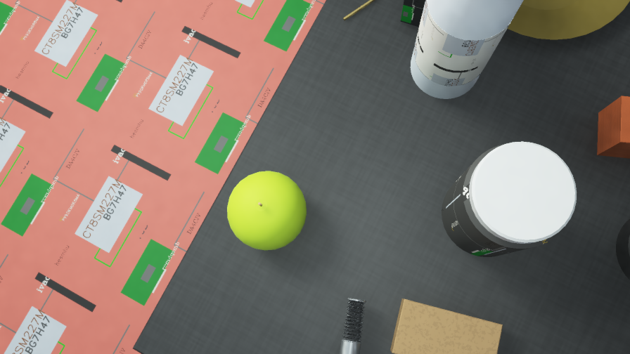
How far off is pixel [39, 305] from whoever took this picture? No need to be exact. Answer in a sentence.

It's 145cm away.

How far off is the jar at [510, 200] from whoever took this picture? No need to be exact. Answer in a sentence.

It's 45cm away.

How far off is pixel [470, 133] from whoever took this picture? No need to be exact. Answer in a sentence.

It's 62cm away.

